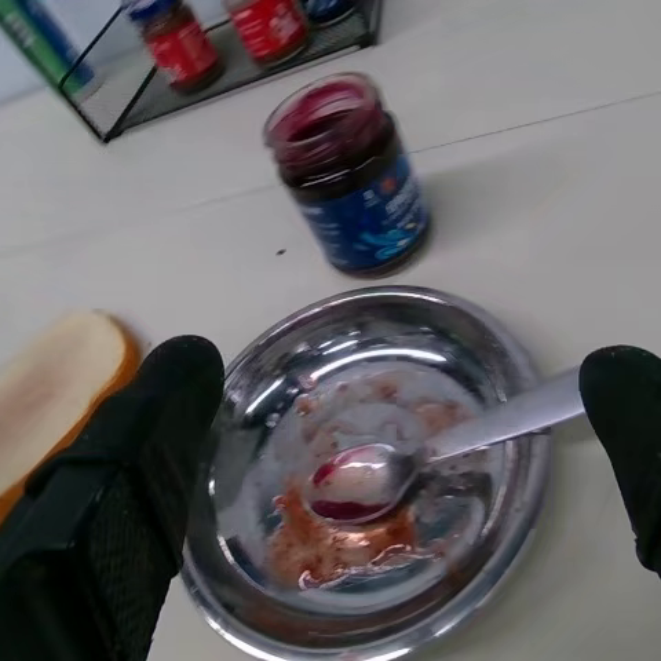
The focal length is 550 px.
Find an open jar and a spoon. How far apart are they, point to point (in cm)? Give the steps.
Open jar: at (349, 175), depth ≈ 23.1 cm
Spoon: at (387, 470), depth ≈ 20.6 cm
Offset in the image plane ≈ 12.0 cm
Depth offset = 23.1 - 20.6 = 2.5 cm
Distance = √(offset in the image plane² + depth offset²) = √(12.0² + 2.5²) = 12.3 cm
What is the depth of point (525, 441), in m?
0.172
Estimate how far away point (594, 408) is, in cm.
9.8
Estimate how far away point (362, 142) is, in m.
0.227
